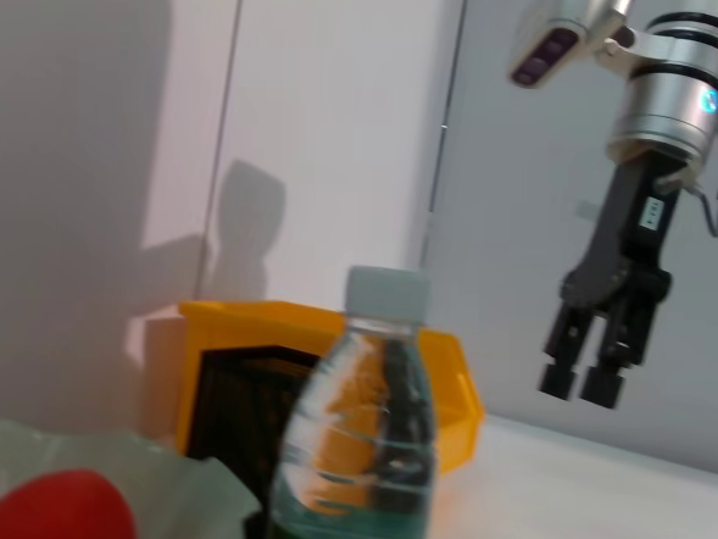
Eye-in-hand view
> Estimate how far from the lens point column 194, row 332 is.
57.9 centimeters
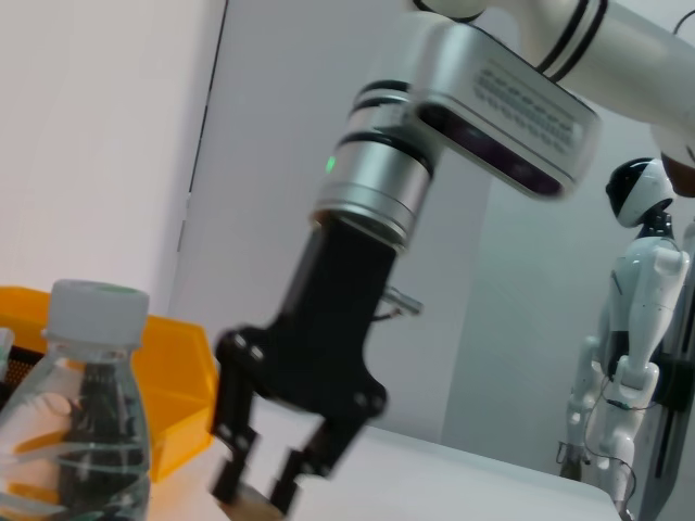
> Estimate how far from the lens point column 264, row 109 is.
92.3 centimeters
